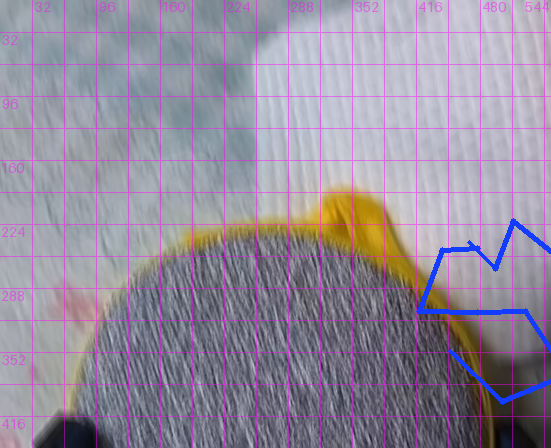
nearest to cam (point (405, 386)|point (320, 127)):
Point (405, 386).
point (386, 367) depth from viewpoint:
102 millimetres.
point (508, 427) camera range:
98 millimetres.
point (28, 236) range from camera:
155 millimetres.
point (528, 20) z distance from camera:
98 millimetres.
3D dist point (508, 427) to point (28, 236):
170 millimetres.
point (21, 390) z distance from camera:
142 millimetres.
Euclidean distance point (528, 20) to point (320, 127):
70 millimetres.
